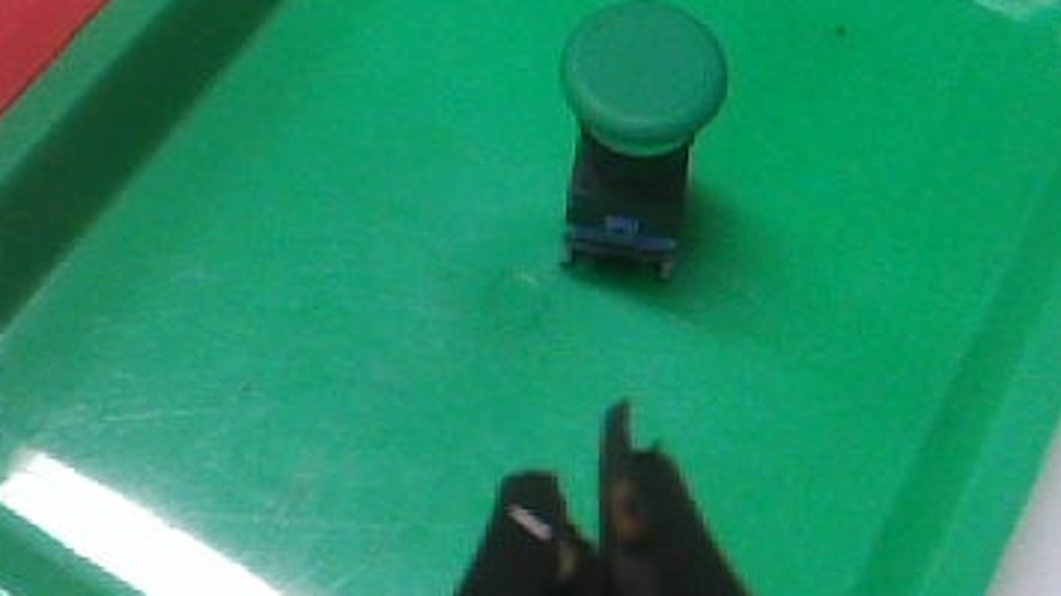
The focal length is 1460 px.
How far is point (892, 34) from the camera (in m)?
0.43
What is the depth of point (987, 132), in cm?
41.0
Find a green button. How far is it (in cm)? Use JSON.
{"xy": [645, 73], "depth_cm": 32.6}
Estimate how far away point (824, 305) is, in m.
0.38
